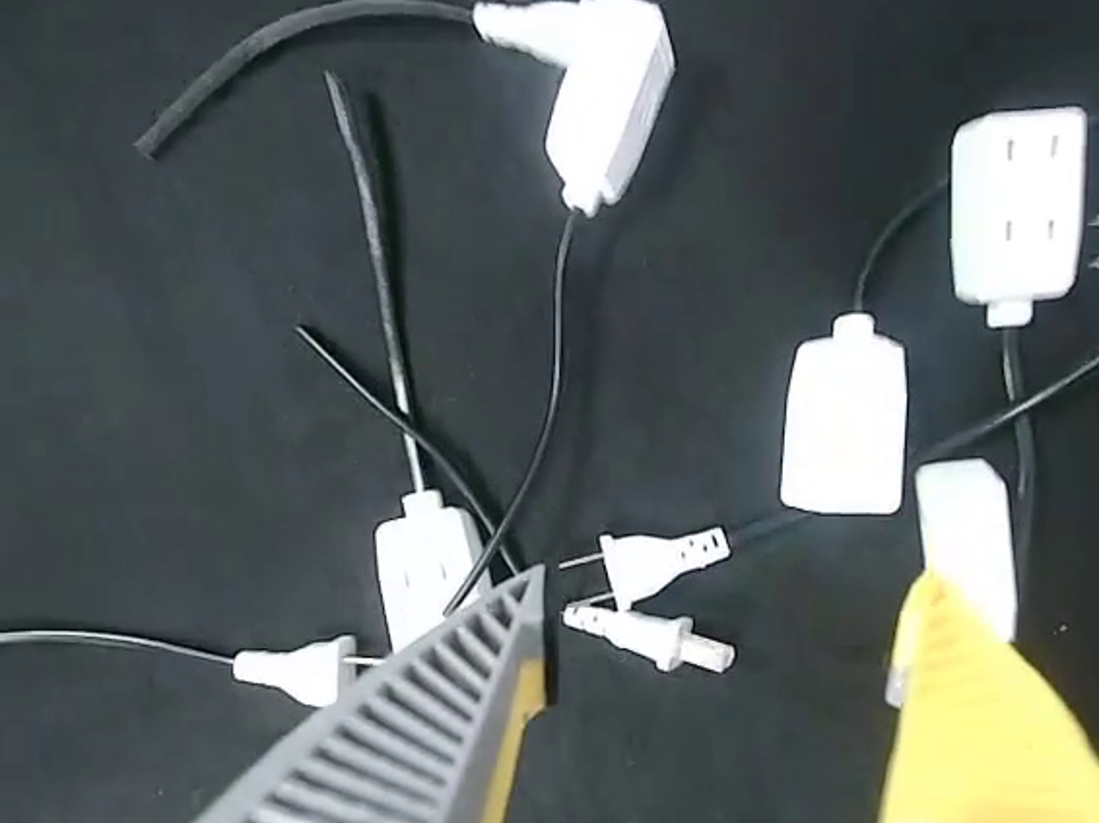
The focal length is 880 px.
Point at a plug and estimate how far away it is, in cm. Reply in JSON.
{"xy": [1016, 164], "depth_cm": 24.0}
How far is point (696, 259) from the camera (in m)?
0.273
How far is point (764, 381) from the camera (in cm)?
27.3
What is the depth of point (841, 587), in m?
0.273
